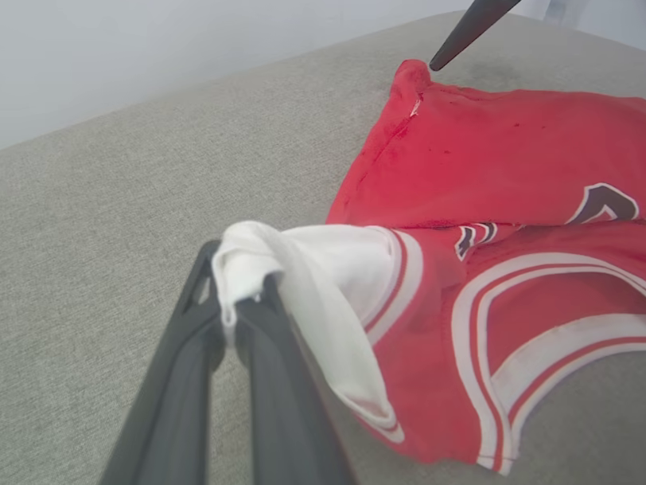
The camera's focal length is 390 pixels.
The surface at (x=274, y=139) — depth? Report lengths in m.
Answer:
around 0.337 meters
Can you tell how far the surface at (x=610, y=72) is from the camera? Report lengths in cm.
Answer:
around 45.6 centimeters
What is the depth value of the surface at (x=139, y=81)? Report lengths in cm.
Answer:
around 56.4 centimeters
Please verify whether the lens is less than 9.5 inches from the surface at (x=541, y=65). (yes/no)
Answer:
no
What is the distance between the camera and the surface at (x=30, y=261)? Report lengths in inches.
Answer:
around 9.1 inches
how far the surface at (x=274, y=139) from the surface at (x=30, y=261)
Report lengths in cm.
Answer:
around 21.3 centimeters
